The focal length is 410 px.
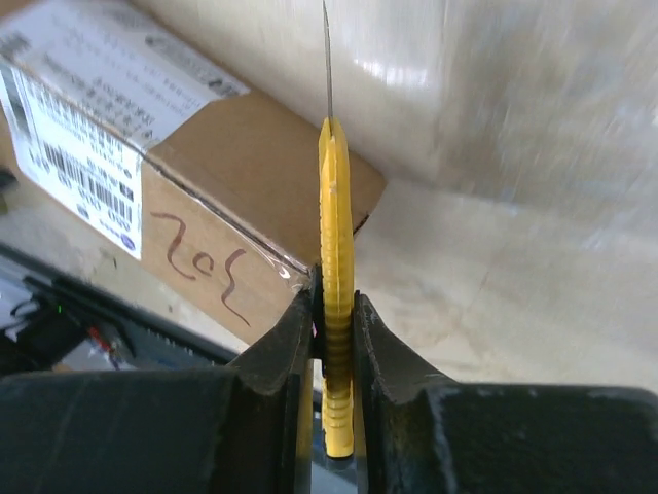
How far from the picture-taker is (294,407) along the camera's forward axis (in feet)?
0.23

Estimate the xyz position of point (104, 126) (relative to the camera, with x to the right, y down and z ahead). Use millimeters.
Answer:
(-81, -44, 139)

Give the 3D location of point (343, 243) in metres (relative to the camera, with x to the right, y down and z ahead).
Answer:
(0.002, -0.003, 0.111)

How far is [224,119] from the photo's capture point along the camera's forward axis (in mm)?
160

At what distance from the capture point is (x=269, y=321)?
0.532 feet

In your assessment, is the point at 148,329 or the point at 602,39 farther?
the point at 148,329

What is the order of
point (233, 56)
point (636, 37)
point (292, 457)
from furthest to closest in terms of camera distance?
point (233, 56) → point (636, 37) → point (292, 457)

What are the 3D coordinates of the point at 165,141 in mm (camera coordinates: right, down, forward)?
(-61, -40, 143)

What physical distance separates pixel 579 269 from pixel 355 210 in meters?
0.10

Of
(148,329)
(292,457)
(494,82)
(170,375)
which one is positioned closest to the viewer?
(170,375)

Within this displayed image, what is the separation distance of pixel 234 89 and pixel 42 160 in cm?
8.9

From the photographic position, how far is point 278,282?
0.14m

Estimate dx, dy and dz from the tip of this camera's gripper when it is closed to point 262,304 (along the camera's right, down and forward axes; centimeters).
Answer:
(-2.7, 0.2, 0.7)

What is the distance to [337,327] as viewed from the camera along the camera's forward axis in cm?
11.8

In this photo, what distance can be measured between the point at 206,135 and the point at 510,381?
0.477 ft

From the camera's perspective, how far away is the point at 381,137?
6.71 inches

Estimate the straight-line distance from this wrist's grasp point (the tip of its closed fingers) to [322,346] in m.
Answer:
0.03

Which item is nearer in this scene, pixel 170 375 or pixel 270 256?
pixel 170 375

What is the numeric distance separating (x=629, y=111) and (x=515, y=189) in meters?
0.04

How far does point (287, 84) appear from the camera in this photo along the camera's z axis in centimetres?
17.7

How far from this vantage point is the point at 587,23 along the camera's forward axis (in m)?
0.12

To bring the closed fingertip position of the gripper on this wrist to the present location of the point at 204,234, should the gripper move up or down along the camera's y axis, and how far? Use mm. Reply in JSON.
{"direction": "up", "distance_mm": 25}

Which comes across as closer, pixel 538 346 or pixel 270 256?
pixel 270 256

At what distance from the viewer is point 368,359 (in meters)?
0.09

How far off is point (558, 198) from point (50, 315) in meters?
0.58

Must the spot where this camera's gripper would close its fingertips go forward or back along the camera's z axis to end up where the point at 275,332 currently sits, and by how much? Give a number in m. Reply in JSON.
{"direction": "back", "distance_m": 0.046}

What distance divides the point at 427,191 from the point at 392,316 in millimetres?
90
